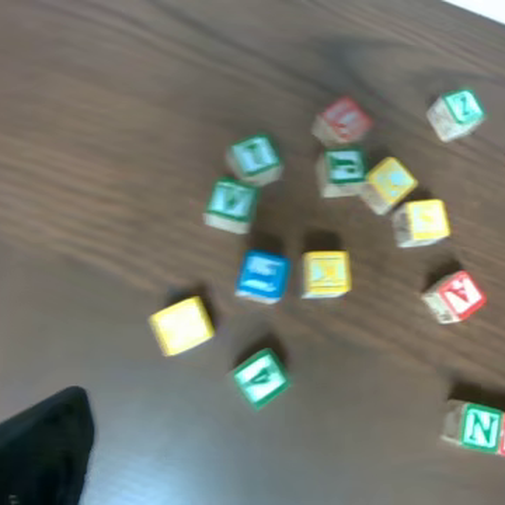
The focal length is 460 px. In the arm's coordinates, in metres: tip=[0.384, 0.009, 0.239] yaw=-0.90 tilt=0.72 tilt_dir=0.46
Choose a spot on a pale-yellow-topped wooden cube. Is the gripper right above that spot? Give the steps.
Pale-yellow-topped wooden cube: at (390, 184)
Spot straight below the gripper: (241, 379)
Offset right in the image ≈ 0.108 m
Offset up in the image ≈ 0.148 m
Image right, in the arm's axes = (cos(yaw), sin(yaw)) = (cos(-0.90), sin(-0.90)) = (0.622, -0.783)
Image up, in the arm's axes = (-sin(yaw), cos(yaw)) = (0.783, 0.622)
Move = offset right · image right + offset up · image up = 0.108 · (0.622, -0.783) + 0.148 · (0.783, 0.622) = (0.183, 0.007) m
Goal = tip + move = (0.384, 0.009) + (0.183, 0.007) = (0.567, 0.016) m
Distance to move = √(0.183² + 0.007²) = 0.183 m
Lined up (within 0.02 m)? 0.183 ≥ 0.02, so no
